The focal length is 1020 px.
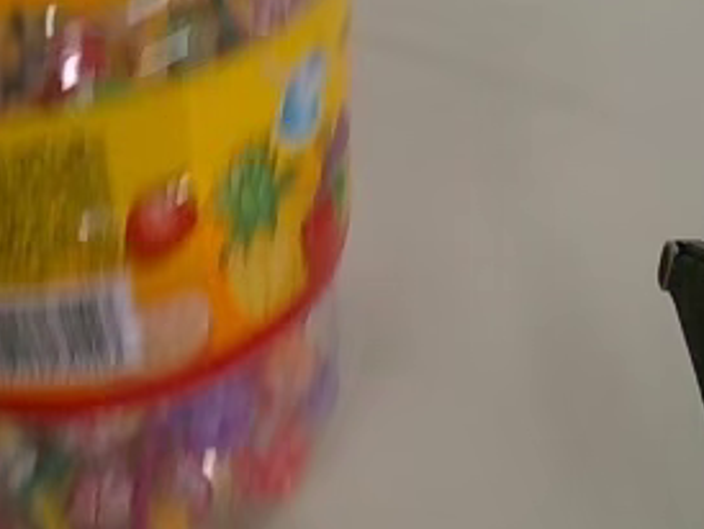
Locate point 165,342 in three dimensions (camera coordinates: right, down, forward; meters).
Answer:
(-0.033, 0.014, 0.177)

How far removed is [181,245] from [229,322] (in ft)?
0.077

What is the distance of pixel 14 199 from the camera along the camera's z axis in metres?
0.148

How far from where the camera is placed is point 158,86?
0.145 m

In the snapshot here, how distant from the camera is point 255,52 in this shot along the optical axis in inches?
6.08

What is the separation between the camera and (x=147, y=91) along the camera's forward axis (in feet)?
0.474

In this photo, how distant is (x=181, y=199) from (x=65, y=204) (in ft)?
0.060

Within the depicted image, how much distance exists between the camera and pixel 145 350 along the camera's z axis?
0.578 feet

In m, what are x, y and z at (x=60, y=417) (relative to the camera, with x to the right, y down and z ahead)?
(-0.053, 0.028, 0.182)

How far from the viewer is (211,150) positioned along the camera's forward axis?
15.8 centimetres

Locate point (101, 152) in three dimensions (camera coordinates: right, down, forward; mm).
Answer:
(-37, -17, 147)

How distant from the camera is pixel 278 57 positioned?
0.159 metres

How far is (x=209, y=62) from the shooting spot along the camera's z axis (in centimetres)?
14.9

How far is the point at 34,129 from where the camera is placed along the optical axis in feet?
0.464
